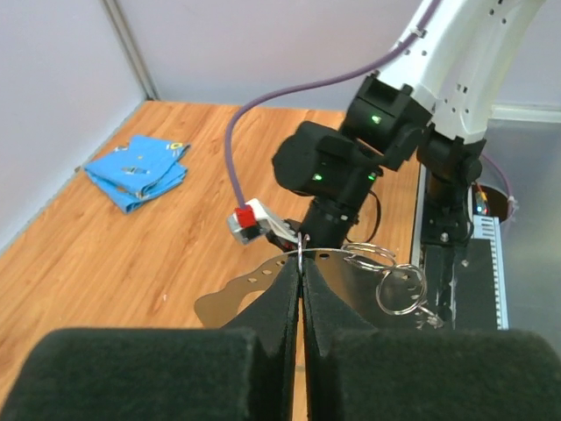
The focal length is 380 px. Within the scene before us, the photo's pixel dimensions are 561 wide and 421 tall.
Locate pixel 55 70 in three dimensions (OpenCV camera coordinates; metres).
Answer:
(-0.458, -0.286, 0.797)

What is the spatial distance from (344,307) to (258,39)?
865 mm

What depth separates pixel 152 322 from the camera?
564 millimetres

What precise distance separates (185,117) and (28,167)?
1.134ft

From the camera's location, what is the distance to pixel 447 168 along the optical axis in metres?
0.526

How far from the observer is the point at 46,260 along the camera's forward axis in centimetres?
68.1

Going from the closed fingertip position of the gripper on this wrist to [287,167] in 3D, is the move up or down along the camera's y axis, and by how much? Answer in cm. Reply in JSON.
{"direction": "up", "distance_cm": 6.3}

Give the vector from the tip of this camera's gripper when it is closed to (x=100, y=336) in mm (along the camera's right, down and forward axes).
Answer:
(-25, -8, -113)

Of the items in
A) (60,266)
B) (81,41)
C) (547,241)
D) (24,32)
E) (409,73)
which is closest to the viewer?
(409,73)

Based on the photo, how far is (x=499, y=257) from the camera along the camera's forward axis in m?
0.543

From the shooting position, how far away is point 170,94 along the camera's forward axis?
1.047 metres

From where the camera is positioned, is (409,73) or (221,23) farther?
(221,23)

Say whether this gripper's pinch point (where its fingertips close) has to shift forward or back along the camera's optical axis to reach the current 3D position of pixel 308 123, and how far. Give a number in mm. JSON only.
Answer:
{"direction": "forward", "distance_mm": 230}

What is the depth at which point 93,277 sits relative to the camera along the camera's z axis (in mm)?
640

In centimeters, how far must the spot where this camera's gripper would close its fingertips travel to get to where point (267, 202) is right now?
54.9

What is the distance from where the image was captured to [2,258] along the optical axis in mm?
703

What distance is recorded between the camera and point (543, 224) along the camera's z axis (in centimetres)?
57.1

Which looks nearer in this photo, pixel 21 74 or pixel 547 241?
pixel 547 241

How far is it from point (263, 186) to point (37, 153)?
46.0 cm

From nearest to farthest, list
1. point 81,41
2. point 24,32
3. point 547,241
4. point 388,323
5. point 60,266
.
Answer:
point 388,323 → point 547,241 → point 60,266 → point 24,32 → point 81,41

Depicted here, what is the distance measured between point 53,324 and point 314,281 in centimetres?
61.2

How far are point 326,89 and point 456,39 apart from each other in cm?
52.3

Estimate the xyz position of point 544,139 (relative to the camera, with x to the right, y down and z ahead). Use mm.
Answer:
(513, -139, 701)

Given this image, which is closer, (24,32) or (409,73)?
(409,73)

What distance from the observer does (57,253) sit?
0.688 meters

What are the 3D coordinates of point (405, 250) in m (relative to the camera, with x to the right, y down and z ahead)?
(0.196, 0.062, 0.580)

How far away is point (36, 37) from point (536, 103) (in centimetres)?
101.1
